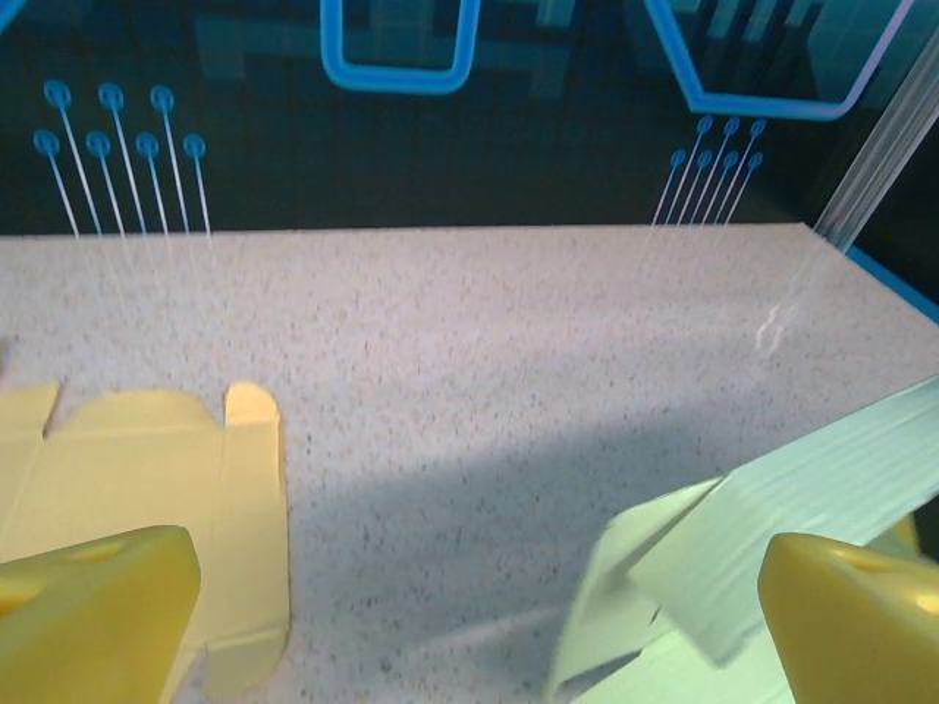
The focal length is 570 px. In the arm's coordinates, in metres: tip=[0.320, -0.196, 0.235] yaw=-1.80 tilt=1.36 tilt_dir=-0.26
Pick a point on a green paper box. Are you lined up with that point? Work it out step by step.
Green paper box: pixel (823, 470)
Going straight down, the gripper lands: below the image
Gap right in the image ~ 0.119 m
Gap up in the image ~ 0.069 m
Image right, in the arm's axes = (cos(yaw), sin(yaw)) = (cos(-1.80), sin(-1.80)) = (-0.227, -0.974)
Image up, in the arm's axes = (-sin(yaw), cos(yaw)) = (0.974, -0.227)
Move = gap right * image right + gap up * image up = 0.119 * (-0.227, -0.974) + 0.069 * (0.974, -0.227) = (0.040, -0.132) m
Goal = tip + move = (0.320, -0.196) + (0.040, -0.132) = (0.360, -0.328) m
Length of the move = sqrt(0.040**2 + (-0.132)**2) = 0.138 m
Lined up (within 0.02 m)? 0.138 >= 0.02, so no
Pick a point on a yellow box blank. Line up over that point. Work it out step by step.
Yellow box blank: pixel (147, 470)
Going straight down, the gripper lands: below the image
Gap right in the image ~ -0.167 m
Gap up in the image ~ 0.166 m
Image right, in the arm's axes = (cos(yaw), sin(yaw)) = (cos(-1.80), sin(-1.80)) = (-0.227, -0.974)
Image up, in the arm's axes = (-sin(yaw), cos(yaw)) = (0.974, -0.227)
Move = gap right * image right + gap up * image up = -0.167 * (-0.227, -0.974) + 0.166 * (0.974, -0.227) = (0.200, 0.125) m
Goal = tip + move = (0.320, -0.196) + (0.200, 0.125) = (0.520, -0.071) m
Length of the move = sqrt(0.200**2 + 0.125**2) = 0.236 m
Lined up before the move (within 0.02 m)? 0.236 >= 0.02, so no
